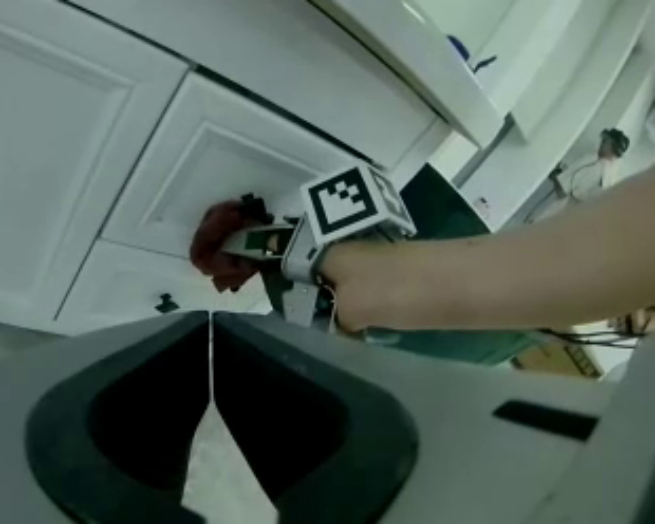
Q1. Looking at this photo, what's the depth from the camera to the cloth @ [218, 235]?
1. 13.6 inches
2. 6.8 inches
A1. 1

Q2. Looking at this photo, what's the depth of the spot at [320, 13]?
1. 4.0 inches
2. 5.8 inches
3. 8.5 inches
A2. 3

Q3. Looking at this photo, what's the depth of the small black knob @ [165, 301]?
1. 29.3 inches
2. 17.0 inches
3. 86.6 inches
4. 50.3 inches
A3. 2

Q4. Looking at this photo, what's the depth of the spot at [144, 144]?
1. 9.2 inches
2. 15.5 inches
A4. 1

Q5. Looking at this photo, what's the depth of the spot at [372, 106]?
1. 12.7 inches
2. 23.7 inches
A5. 1

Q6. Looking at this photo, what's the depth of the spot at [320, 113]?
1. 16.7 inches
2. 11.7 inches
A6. 2

